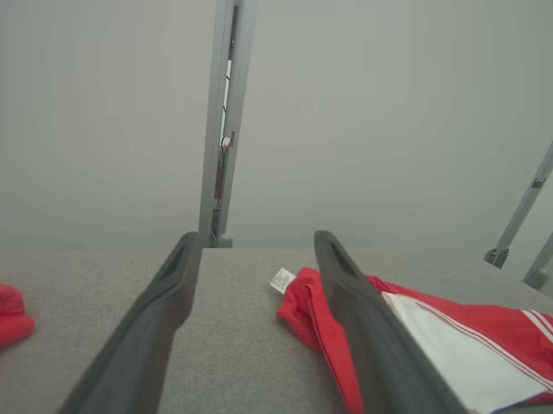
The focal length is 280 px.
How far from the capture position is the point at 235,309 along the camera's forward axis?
0.948 ft

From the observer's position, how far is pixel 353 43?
2.003 feet

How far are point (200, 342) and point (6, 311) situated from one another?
159 mm

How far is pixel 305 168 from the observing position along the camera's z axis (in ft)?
2.282

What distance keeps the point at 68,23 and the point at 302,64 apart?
0.426 metres

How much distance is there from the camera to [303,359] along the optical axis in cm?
24.4

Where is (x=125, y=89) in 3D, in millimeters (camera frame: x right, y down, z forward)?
(-280, -219, 519)

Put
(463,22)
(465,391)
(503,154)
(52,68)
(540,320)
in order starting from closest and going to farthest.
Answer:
(465,391) → (540,320) → (52,68) → (463,22) → (503,154)

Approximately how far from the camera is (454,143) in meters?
0.776

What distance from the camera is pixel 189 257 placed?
8.6 cm

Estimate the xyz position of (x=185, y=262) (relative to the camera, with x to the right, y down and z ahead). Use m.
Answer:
(-0.027, 0.017, 0.083)

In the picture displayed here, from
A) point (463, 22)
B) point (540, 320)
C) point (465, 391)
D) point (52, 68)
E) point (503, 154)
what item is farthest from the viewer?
point (503, 154)

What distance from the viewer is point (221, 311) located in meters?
0.282

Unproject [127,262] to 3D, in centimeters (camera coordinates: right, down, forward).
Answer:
(-18.9, 7.0, 34.7)

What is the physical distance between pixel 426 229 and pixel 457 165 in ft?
0.664

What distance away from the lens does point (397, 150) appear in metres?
0.741

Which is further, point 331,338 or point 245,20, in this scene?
point 245,20

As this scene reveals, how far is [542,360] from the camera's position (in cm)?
26.7

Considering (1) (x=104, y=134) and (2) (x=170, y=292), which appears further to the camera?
(1) (x=104, y=134)

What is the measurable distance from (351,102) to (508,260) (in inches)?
33.91

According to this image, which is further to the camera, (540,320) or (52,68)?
(52,68)

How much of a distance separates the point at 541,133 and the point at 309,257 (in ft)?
2.870

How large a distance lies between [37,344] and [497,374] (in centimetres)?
39.0
